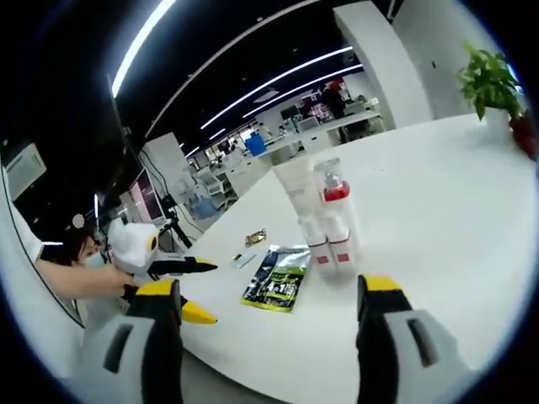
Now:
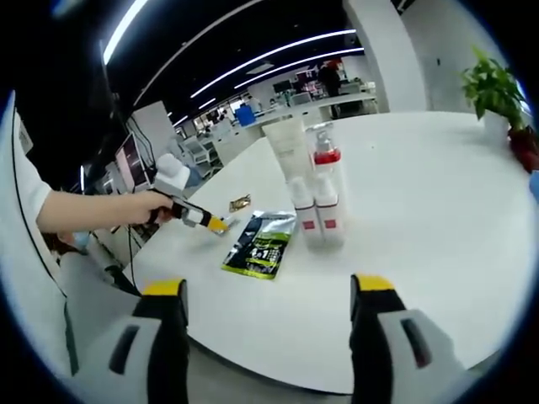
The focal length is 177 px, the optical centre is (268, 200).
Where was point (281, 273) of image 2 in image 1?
[298, 305]
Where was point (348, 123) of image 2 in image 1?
[355, 147]
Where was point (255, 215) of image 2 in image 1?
[271, 249]
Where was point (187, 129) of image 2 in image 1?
[199, 160]
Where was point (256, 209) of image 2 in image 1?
[271, 243]
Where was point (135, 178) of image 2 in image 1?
[150, 211]
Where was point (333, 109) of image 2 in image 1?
[341, 131]
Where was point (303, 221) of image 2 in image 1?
[317, 257]
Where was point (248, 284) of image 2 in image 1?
[267, 317]
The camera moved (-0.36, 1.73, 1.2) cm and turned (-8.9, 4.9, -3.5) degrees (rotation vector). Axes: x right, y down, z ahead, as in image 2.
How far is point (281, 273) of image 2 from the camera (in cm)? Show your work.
Same point in image 1: (298, 305)
Lens distortion: too large to triangulate
Estimated depth ≈ 25.0 cm
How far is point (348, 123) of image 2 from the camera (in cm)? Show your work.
Same point in image 1: (355, 147)
Lens distortion: too large to triangulate
Estimated depth ≈ 82.4 cm
